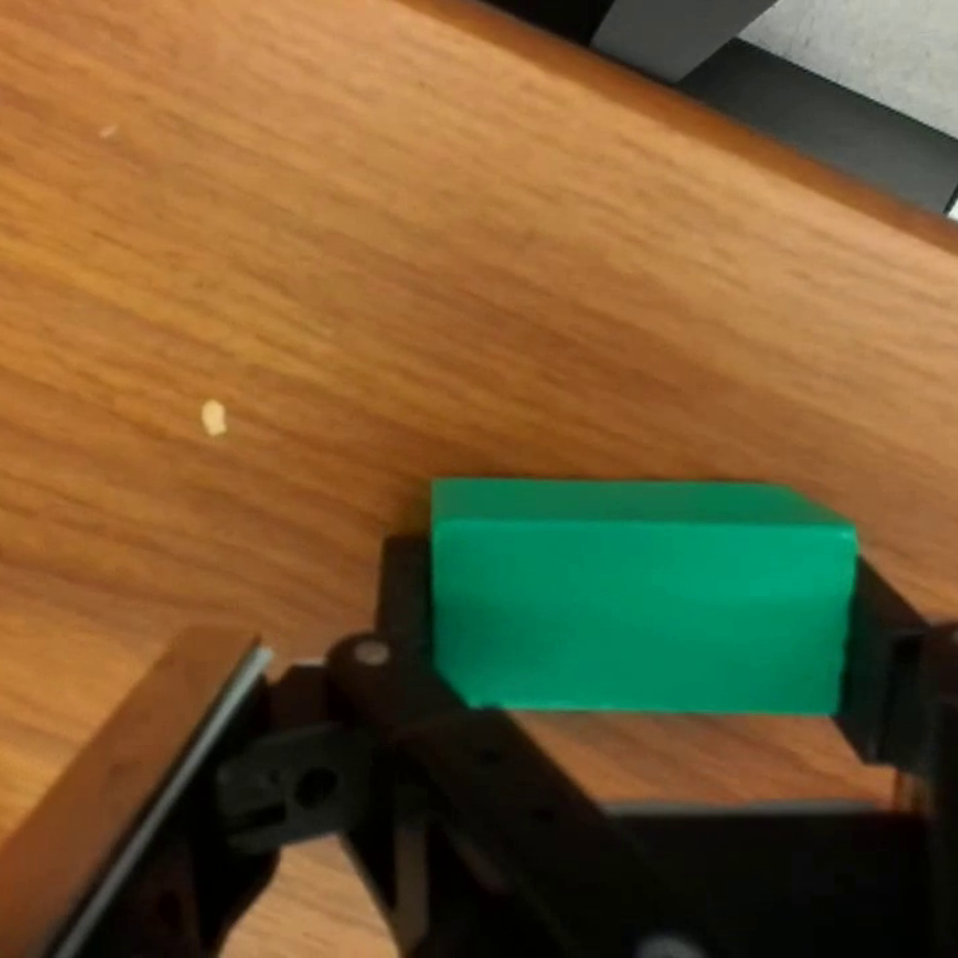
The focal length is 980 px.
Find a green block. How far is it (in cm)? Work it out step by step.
Pixel: (644, 614)
Endpoints: (432, 593), (852, 600)
Span in the image = √((852 − 432)² + (600 − 593)²) = 420 px
Actual span ≈ 6.1 cm
Depth = focal length × actual span ÷ span in the image = 980 × 6.1 ÷ 420 = 14.2 cm
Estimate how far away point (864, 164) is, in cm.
91.4
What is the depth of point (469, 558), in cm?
14.2
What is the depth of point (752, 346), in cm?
16.7
